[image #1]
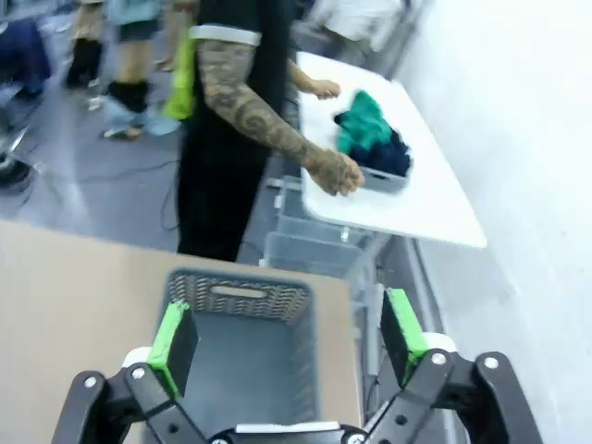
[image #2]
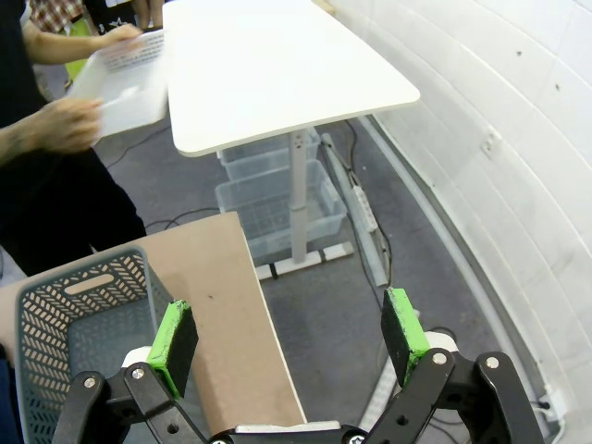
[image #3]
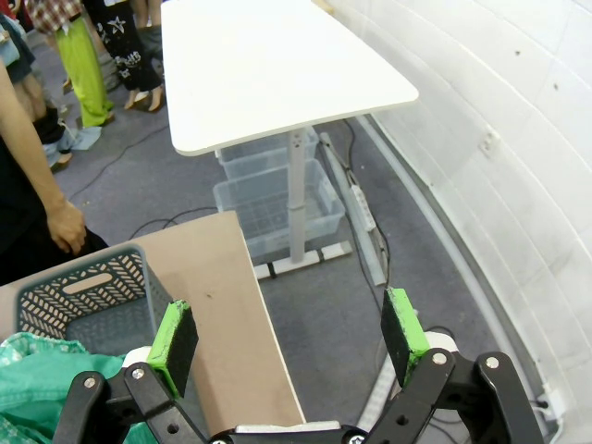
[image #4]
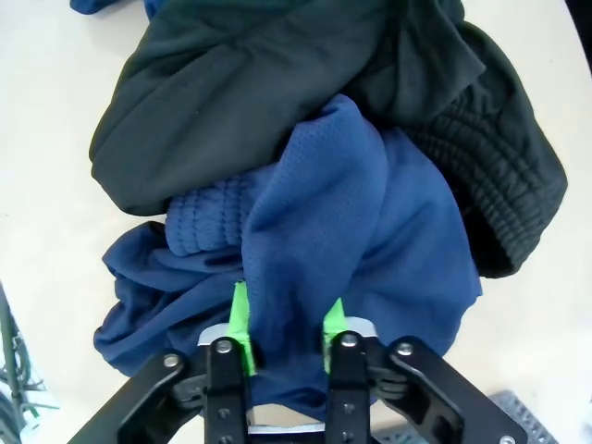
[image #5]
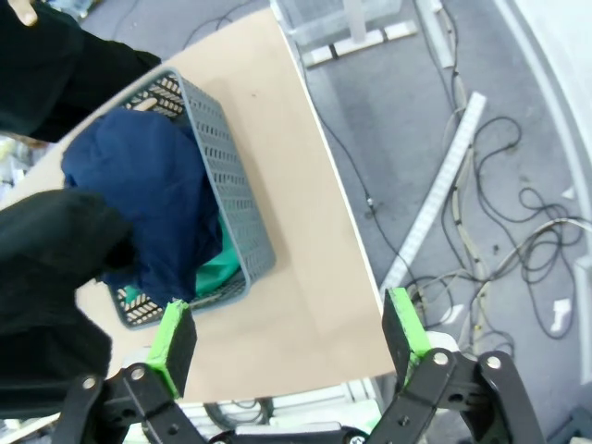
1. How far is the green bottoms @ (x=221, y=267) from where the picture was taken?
~45.9 cm.
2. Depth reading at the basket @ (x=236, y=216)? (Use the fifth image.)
~39.1 cm.
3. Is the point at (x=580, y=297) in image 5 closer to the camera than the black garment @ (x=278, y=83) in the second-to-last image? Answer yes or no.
No.
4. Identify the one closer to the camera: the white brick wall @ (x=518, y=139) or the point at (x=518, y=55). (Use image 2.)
The point at (x=518, y=55).
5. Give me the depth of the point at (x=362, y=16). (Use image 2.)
~163.4 cm.
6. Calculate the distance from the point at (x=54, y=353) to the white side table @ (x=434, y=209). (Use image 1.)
~100.2 cm.
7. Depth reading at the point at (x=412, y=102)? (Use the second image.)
~72.1 cm.
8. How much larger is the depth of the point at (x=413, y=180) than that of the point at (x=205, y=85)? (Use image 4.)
~2.1 cm.
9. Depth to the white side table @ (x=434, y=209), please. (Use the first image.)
~95.2 cm.
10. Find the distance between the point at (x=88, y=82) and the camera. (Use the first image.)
~245.0 cm.
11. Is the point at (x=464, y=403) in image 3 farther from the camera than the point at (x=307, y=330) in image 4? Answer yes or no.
No.
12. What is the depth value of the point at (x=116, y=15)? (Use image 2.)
~180.7 cm.
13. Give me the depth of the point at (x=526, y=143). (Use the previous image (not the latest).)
~12.6 cm.
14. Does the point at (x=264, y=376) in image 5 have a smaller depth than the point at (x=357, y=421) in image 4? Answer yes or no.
No.
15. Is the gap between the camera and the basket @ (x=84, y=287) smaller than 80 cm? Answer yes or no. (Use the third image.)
Yes.
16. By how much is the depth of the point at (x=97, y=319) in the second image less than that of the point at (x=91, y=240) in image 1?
13.2 cm.
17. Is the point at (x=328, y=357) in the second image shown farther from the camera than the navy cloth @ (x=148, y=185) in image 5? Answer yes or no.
Yes.
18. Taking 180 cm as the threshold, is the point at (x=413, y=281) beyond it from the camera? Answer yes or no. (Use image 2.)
No.
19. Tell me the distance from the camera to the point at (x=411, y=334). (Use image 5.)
~10.2 cm.
